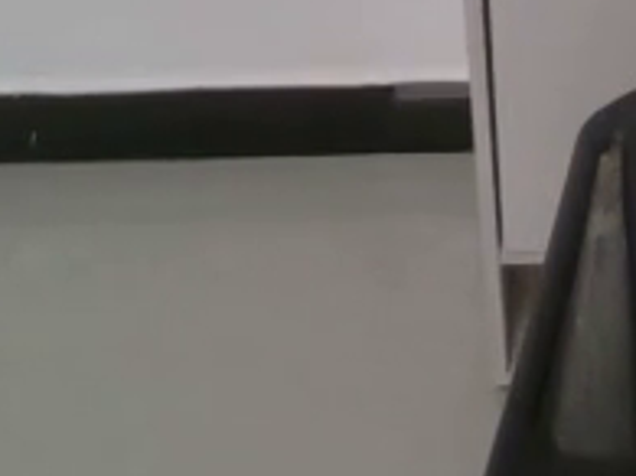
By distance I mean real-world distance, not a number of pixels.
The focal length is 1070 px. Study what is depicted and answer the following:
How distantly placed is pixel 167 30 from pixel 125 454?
0.315 meters

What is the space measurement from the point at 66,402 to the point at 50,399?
0.041ft

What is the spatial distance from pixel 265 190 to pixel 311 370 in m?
0.176

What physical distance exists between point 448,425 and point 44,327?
1.006ft

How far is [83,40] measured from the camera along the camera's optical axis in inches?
34.39

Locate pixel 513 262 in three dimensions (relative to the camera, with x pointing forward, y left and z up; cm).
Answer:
(60.1, -11.0, -1.4)

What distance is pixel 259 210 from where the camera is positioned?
869mm

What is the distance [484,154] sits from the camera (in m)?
0.548

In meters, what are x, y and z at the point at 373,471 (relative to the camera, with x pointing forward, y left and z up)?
(0.705, -0.038, -0.148)

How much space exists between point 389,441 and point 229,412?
0.112 metres

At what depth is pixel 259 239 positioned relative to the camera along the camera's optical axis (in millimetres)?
854

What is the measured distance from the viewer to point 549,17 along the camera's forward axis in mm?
487

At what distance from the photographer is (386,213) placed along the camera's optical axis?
0.843m

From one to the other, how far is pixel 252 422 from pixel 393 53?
298 mm

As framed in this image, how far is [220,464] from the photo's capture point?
2.399 ft

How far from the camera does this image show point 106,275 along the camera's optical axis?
0.857m

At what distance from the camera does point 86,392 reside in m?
0.791

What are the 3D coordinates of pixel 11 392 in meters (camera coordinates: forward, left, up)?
(0.805, 0.201, -0.104)
